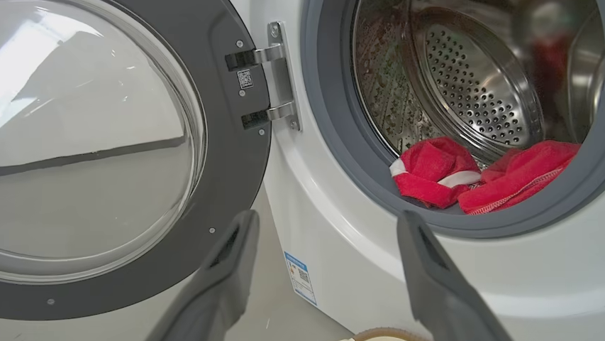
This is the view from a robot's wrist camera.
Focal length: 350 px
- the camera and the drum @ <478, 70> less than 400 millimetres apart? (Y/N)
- N
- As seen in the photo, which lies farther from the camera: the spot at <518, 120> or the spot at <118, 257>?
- The spot at <518, 120>
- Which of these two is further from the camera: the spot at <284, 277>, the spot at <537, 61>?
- The spot at <284, 277>
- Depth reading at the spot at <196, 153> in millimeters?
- 437 millimetres
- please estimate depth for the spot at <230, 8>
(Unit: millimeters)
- 414 millimetres
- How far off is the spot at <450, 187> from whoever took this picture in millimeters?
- 393 millimetres
